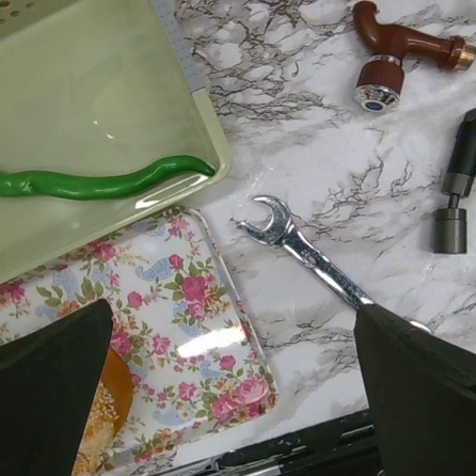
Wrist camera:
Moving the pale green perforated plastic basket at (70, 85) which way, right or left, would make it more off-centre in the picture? left
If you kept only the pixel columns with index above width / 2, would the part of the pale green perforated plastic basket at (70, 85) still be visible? no
